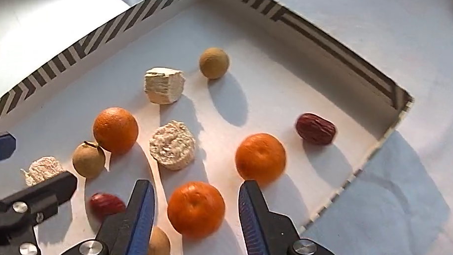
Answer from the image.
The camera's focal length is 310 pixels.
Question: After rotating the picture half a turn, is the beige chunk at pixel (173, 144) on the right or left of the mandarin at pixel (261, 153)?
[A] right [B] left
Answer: A

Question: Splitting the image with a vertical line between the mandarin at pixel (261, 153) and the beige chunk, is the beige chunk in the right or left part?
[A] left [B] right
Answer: A

